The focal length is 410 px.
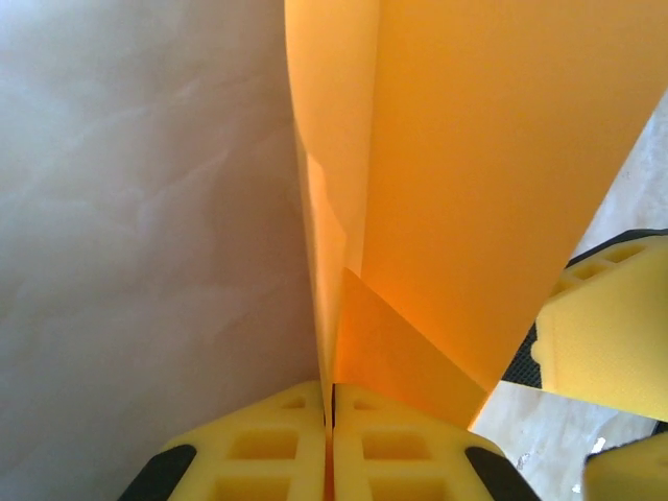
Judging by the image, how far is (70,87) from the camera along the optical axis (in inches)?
2.41

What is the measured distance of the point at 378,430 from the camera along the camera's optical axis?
7.0 centimetres

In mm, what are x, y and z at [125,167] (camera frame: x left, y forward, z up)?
(33, 67, 14)

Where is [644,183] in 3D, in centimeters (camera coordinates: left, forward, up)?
(-17.8, 22.8, 4.0)

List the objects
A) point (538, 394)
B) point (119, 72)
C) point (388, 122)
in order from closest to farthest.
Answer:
point (119, 72)
point (388, 122)
point (538, 394)

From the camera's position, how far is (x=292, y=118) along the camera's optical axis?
0.280 ft

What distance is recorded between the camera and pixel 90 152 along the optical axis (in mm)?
64

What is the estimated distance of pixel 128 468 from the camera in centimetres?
7.3

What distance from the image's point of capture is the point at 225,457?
0.062 metres

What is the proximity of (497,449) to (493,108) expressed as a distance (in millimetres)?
57

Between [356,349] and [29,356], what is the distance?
0.062 m

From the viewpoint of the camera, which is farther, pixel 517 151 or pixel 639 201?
pixel 639 201

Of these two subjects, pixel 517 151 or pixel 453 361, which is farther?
pixel 453 361

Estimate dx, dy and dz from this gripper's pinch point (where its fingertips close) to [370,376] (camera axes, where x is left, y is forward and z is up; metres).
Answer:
(-0.009, 0.001, 0.006)

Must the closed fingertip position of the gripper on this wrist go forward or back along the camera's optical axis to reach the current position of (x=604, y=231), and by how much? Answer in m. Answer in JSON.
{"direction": "forward", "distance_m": 0.105}

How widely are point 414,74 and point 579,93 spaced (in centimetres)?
3.0

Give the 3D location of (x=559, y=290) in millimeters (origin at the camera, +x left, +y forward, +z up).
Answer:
(-73, 128, -11)

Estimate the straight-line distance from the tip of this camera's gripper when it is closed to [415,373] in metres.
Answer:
0.021

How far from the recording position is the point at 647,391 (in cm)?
12.1

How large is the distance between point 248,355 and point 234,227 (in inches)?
1.06

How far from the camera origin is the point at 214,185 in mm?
77

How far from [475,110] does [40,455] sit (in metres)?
0.094

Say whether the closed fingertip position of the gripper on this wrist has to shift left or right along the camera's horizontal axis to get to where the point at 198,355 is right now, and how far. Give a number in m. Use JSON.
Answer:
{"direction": "left", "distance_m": 0.025}

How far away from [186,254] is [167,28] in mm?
39

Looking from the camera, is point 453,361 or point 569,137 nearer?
point 569,137

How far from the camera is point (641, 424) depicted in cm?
27.5

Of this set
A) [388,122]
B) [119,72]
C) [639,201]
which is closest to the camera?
[119,72]
